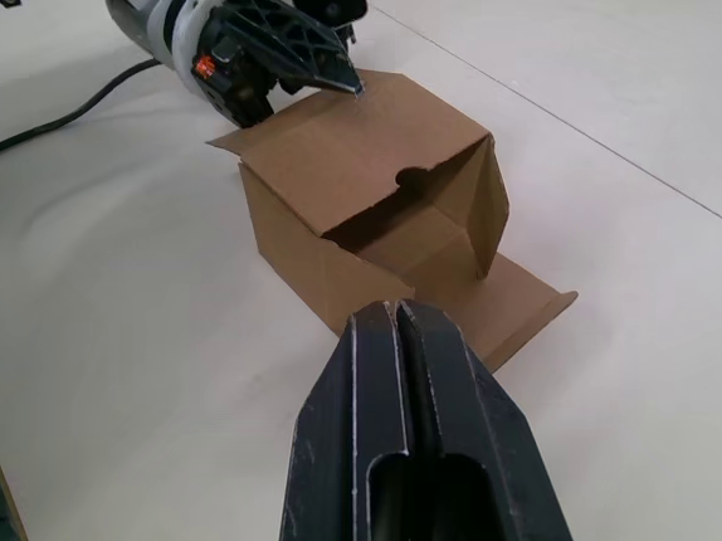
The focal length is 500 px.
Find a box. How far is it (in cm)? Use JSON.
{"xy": [375, 191], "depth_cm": 20.6}
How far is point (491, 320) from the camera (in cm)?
24.4
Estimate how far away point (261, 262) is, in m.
0.277
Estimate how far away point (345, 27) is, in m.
0.270
